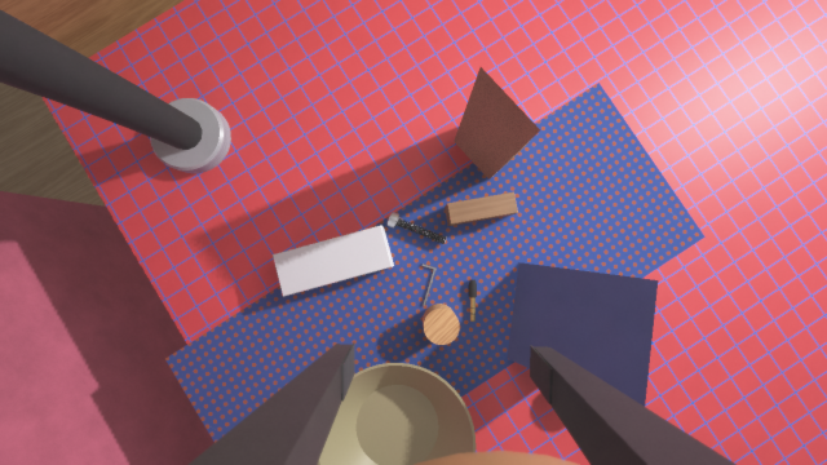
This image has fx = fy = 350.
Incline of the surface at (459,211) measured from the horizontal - 0 deg
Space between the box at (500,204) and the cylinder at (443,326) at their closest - 9.6 cm
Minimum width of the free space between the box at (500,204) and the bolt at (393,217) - 1.3 cm
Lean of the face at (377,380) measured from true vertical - 43 deg
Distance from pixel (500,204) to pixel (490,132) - 9.9 cm
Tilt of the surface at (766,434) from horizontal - 0 deg
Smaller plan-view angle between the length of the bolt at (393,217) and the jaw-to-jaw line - 22 deg
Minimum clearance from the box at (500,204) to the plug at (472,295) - 6.9 cm
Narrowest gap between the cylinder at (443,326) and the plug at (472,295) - 1.7 cm
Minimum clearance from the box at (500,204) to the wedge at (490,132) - 2.4 cm
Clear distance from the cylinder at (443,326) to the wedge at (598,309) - 6.8 cm
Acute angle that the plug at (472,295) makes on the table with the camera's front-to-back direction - 4 deg
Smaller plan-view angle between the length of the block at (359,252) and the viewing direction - 78 deg
